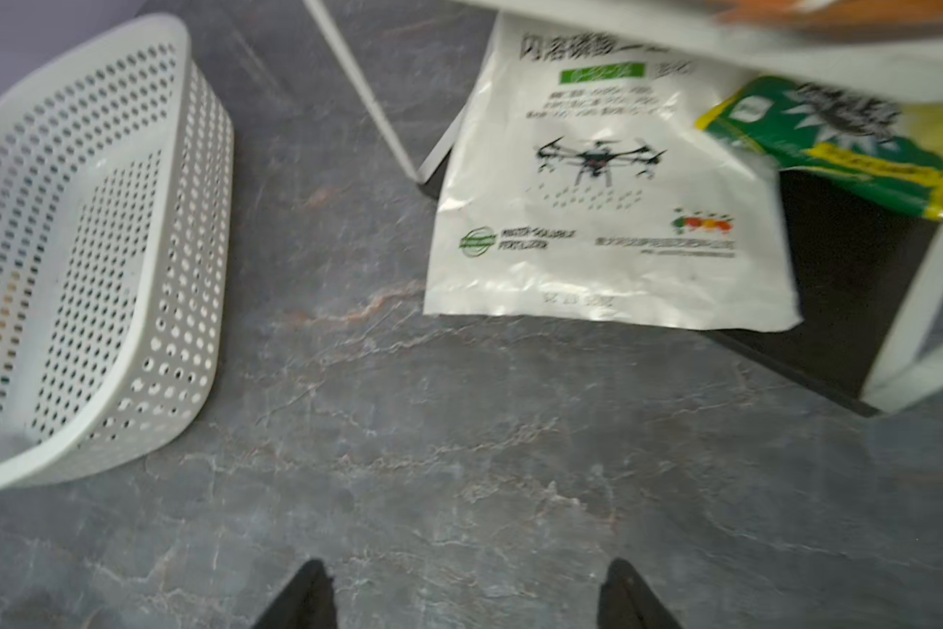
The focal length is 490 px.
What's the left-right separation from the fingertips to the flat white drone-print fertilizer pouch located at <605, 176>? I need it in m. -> Right: 0.08 metres
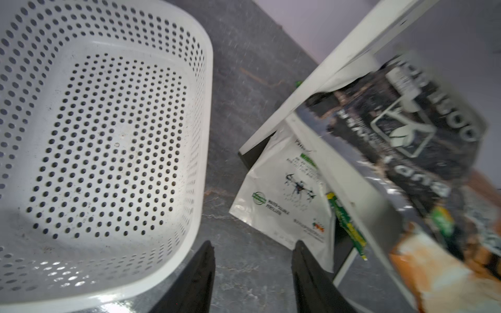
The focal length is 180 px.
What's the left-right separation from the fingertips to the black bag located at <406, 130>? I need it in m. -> Right: 0.17 metres
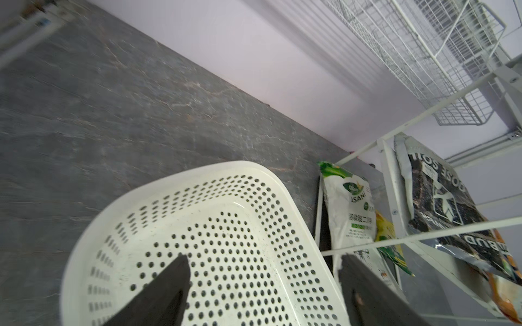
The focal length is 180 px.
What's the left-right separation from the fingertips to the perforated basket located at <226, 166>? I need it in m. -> Left: 0.05 metres
